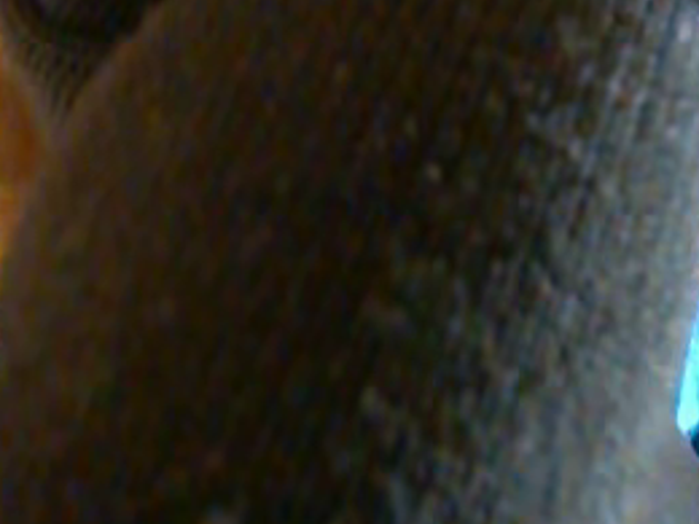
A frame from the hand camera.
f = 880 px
<question>Give the 3D distance separating the point at (361,76) and the point at (434,192). Roughly is fine.</question>
<answer>Best guess: 11 mm.</answer>
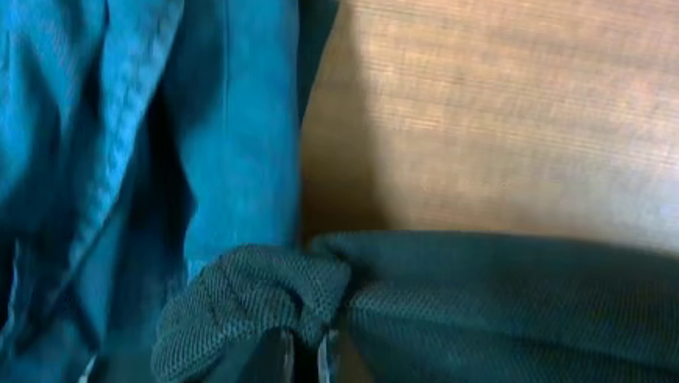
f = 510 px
<question>Give the 3D distance separating the point at (267,266) and the point at (164,249). Roughly is fine.</question>
<answer>Best guess: 68 mm.</answer>
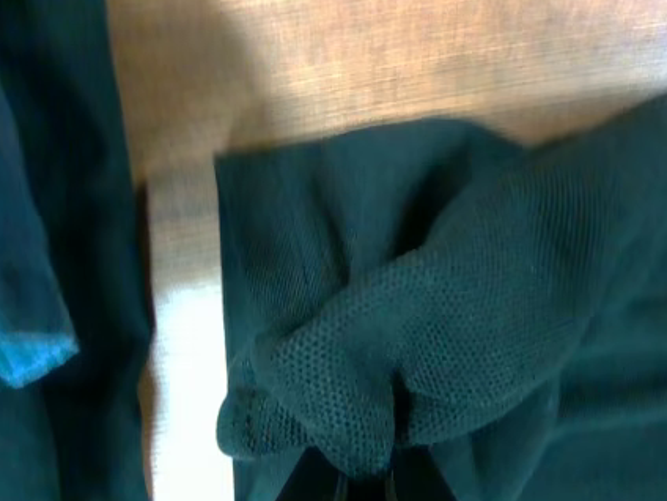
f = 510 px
<question>Give the 3D distance separating the point at (664,44) and the point at (463,167). Roughly is fine.</question>
<answer>Best guess: 73 mm.</answer>
